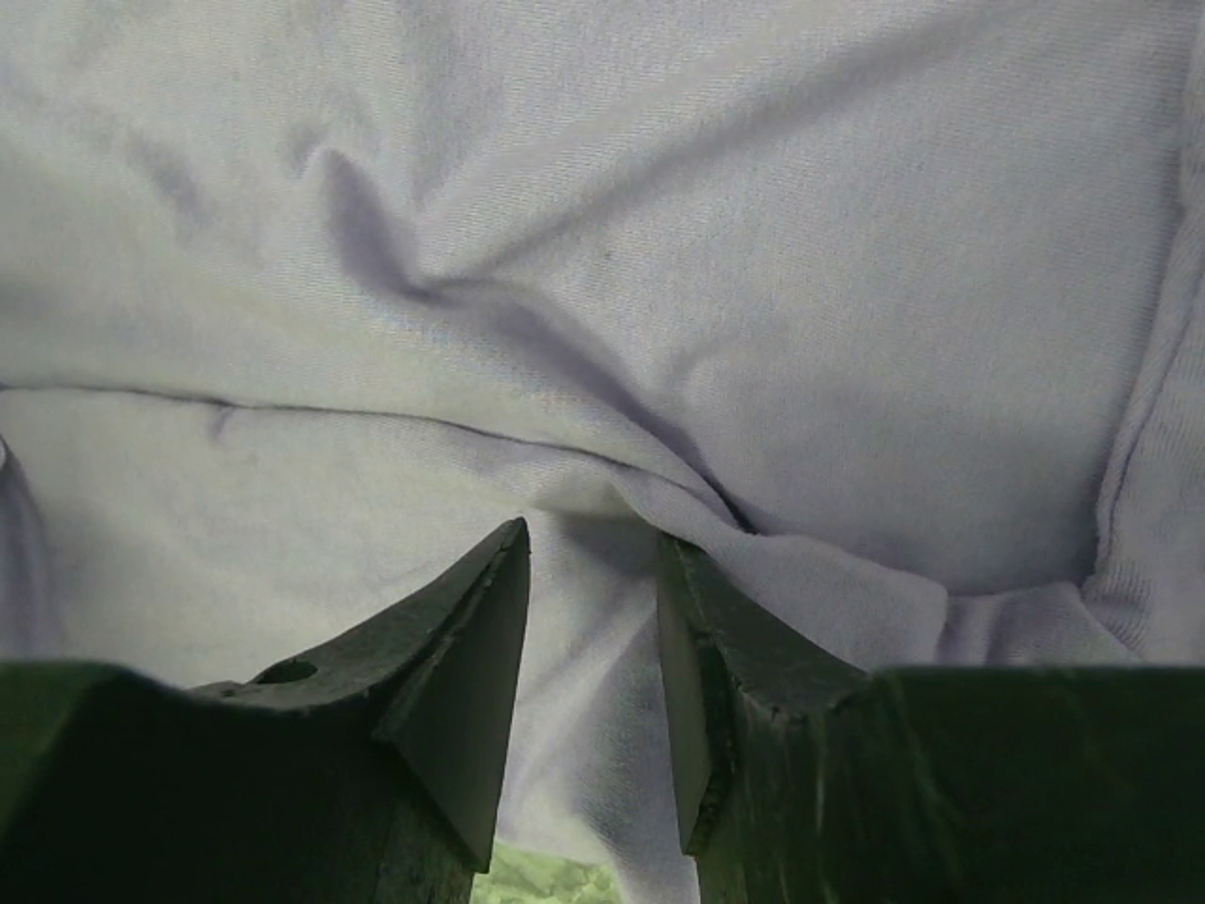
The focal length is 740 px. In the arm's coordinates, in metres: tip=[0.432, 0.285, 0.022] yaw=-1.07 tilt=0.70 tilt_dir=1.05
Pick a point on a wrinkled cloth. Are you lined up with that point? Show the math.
Wrinkled cloth: pixel (814, 290)
Spot straight below the gripper: (609, 524)
Error right in the picture ≈ 0.039 m
Error up in the picture ≈ 0.050 m
Picture right, in the arm's axes = (cos(yaw), sin(yaw)) = (cos(-1.07), sin(-1.07)) = (0.480, -0.877)
Picture up, in the arm's axes = (-sin(yaw), cos(yaw)) = (0.877, 0.480)
Move = error right × picture right + error up × picture up = 0.039 × (0.480, -0.877) + 0.050 × (0.877, 0.480) = (0.063, -0.010) m
New position = tip + move = (0.432, 0.285) + (0.063, -0.010) = (0.495, 0.275) m
Distance to move = √(0.063² + (-0.010)²) = 0.064 m
Lined up (within 0.02 m)? 0.064 ≥ 0.02, so no
